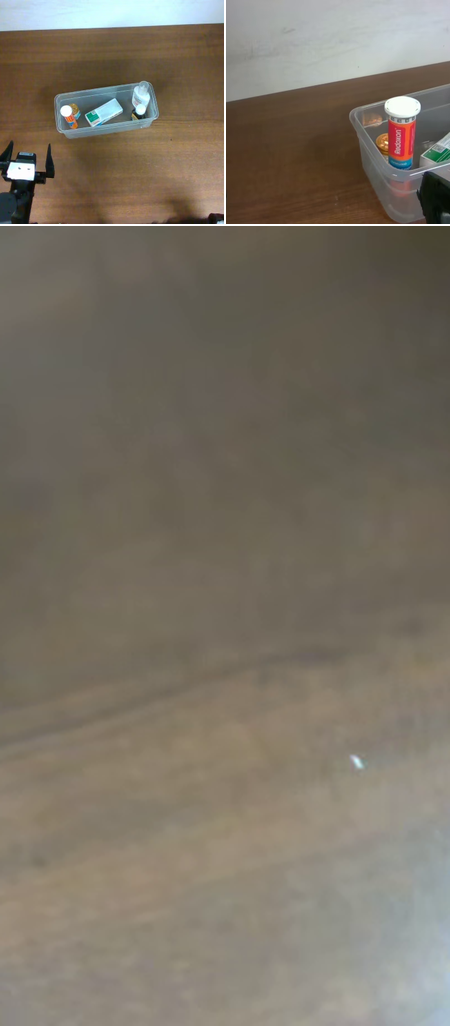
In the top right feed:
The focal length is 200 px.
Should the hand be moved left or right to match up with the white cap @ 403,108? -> Right.
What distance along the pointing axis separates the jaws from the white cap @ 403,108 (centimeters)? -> 11.4 centimeters.
